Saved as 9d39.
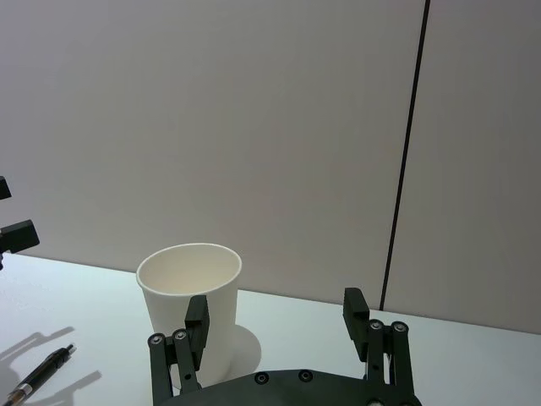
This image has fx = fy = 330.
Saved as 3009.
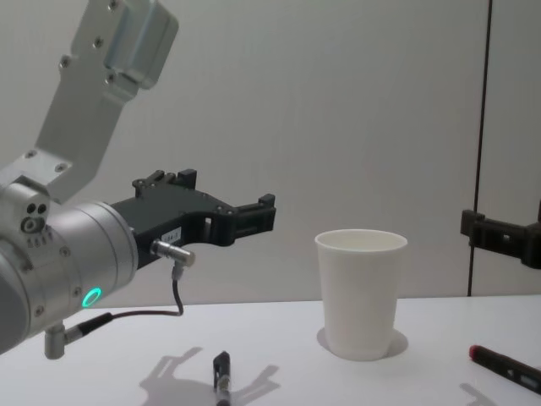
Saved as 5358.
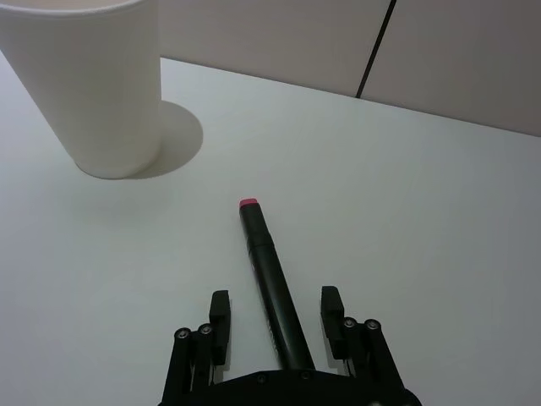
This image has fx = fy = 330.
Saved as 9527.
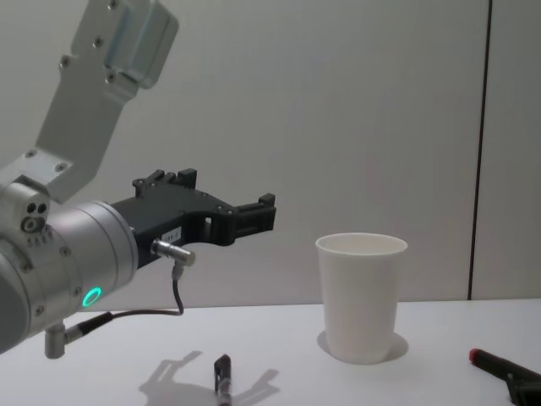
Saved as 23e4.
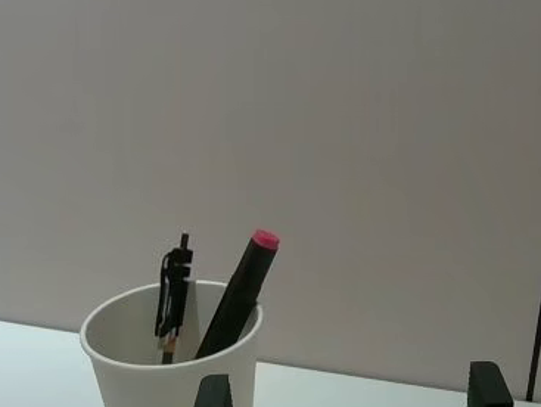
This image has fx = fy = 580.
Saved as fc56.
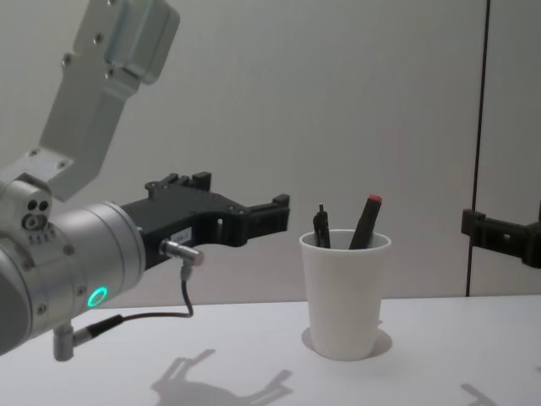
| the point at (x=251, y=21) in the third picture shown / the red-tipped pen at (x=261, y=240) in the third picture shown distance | 20.4 centimeters |
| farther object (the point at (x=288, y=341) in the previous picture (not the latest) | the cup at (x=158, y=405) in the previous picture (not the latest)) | The point at (x=288, y=341) in the previous picture (not the latest) |
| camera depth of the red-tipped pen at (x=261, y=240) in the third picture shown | 19.3 centimeters |
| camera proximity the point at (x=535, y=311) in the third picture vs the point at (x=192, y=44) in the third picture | The point at (x=535, y=311) in the third picture |
